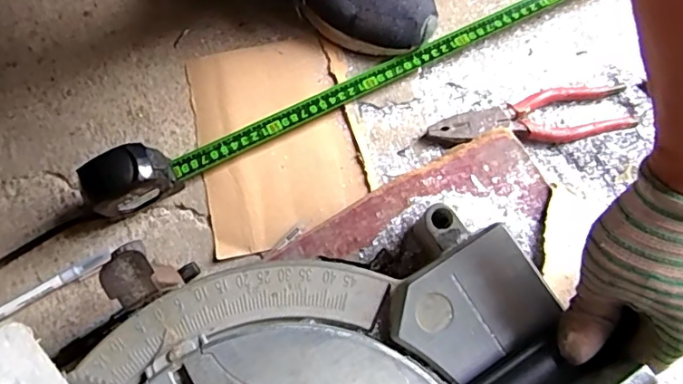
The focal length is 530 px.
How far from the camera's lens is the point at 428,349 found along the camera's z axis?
35.4 centimetres

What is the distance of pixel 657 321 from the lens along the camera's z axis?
0.290 meters

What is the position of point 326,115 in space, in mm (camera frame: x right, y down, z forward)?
(-14, -72, 504)

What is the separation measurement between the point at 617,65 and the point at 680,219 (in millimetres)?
293

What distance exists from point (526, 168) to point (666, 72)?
8.29 inches

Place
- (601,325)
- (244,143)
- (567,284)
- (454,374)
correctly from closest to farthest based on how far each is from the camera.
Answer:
1. (601,325)
2. (454,374)
3. (567,284)
4. (244,143)

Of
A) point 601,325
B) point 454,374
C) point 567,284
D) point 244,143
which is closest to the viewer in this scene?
point 601,325

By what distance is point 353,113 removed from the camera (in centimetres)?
50.4

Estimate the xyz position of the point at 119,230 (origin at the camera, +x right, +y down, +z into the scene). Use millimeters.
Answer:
(-198, 34, 490)

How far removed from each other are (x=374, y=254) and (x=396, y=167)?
9.0 centimetres

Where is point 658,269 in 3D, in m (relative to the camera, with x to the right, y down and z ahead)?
(0.168, 0.041, 0.273)

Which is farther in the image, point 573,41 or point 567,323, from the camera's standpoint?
point 573,41

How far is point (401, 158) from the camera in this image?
1.611 feet

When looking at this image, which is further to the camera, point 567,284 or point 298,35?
point 298,35

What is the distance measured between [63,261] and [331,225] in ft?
0.801

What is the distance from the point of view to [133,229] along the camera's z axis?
0.492 m

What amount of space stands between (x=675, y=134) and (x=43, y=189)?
1.657 feet

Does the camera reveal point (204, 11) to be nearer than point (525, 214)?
No

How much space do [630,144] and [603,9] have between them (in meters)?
0.148

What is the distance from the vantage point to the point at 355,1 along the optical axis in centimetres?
48.1

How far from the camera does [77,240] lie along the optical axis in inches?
19.35

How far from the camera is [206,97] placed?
518 mm

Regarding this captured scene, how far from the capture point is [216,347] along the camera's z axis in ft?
1.170
